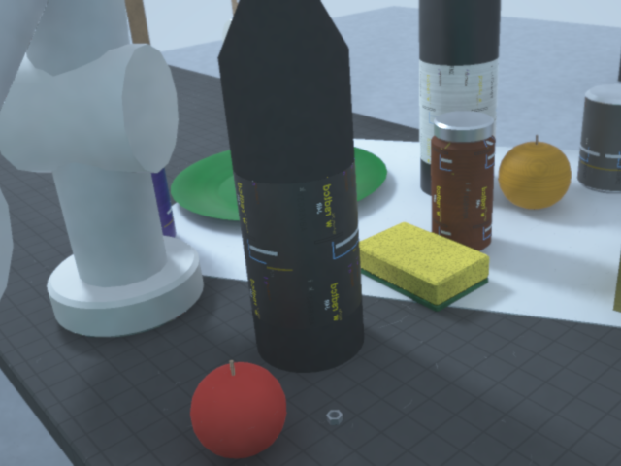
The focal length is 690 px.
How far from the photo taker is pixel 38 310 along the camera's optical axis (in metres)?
0.644

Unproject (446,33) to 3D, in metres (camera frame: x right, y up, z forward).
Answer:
(0.142, 0.208, 0.711)

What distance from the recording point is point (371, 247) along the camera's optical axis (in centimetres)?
63.9

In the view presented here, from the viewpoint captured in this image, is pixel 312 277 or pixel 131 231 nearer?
pixel 312 277

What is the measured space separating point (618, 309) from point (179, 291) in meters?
0.370

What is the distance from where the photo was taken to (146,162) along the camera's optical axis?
0.547 metres

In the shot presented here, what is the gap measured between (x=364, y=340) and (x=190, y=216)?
0.325 meters

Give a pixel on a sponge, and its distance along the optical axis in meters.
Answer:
(423, 265), 0.600 meters

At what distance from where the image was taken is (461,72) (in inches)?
28.50

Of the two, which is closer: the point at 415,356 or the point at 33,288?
the point at 415,356

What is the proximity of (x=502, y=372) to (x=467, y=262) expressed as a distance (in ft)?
0.397

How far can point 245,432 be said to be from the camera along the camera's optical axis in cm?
42.2

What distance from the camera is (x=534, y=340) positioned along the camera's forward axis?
0.538 meters

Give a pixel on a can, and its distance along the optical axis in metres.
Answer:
(615,138), 0.740 metres

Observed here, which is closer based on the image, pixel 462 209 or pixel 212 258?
pixel 462 209

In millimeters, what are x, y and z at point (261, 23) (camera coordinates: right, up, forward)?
(-30, 129, 427)

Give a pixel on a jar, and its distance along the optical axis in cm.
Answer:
[463,178], 62.8 cm

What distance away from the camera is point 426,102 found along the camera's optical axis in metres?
0.762

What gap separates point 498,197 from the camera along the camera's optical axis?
78.7 cm

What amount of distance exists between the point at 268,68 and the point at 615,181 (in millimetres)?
501
